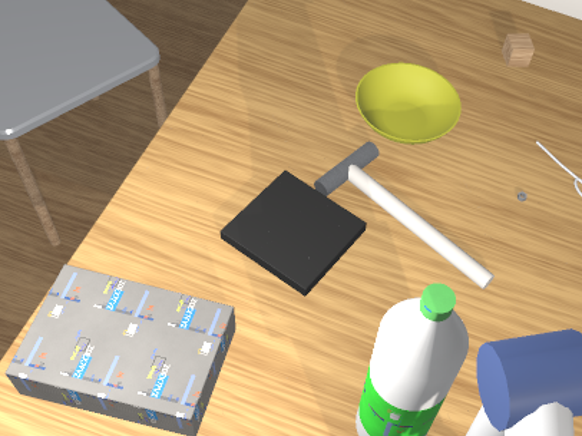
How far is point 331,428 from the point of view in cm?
88.7

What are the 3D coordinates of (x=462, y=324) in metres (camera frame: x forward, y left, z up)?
(0.691, -0.161, -0.101)

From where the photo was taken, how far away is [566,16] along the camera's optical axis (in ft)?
4.379

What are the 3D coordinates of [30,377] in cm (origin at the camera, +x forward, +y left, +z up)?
(85.8, 27.9, -17.5)

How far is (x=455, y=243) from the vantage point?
1.043 meters

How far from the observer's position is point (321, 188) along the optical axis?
3.519 feet

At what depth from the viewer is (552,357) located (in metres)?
0.522

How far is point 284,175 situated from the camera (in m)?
1.079

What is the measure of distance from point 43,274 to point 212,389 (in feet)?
4.295

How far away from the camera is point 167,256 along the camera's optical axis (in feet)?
3.354

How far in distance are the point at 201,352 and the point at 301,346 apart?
5.35 inches

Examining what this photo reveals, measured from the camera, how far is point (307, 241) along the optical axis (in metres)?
1.016

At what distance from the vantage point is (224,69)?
122.3 cm

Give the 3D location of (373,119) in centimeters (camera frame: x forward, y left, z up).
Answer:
(115.9, -12.8, 15.1)
